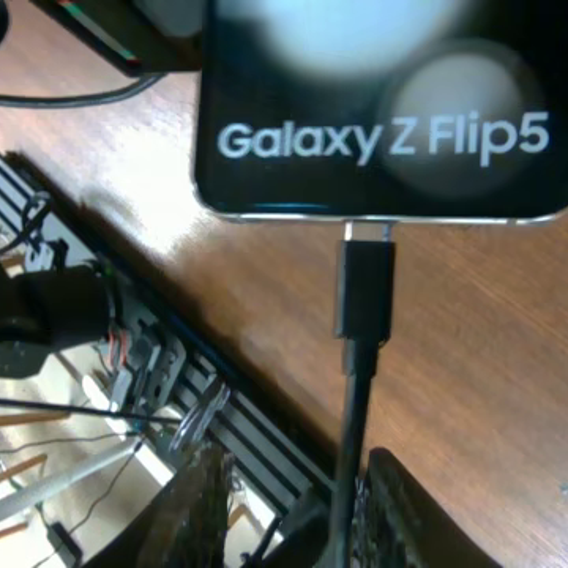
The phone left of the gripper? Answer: no
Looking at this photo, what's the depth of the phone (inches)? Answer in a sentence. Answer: In camera coordinates, the phone has a depth of 3.6 inches.
